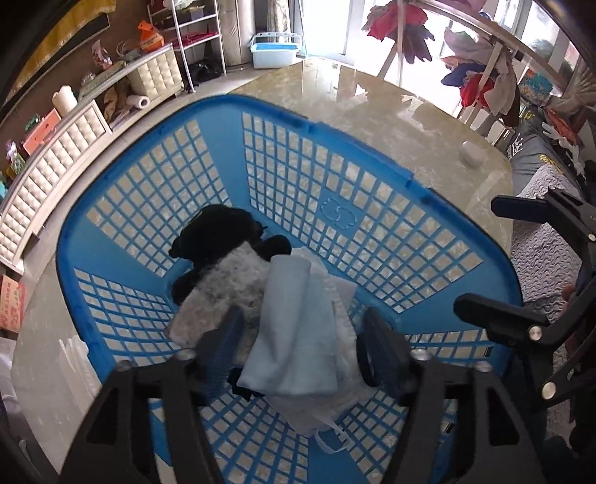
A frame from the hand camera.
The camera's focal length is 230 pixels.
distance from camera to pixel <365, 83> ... 40 cm
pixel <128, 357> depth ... 8 cm
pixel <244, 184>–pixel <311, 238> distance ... 8 cm
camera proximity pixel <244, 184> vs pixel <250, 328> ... pixel <250, 328>
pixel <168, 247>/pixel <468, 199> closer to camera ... pixel <168, 247>
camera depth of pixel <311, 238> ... 21 cm
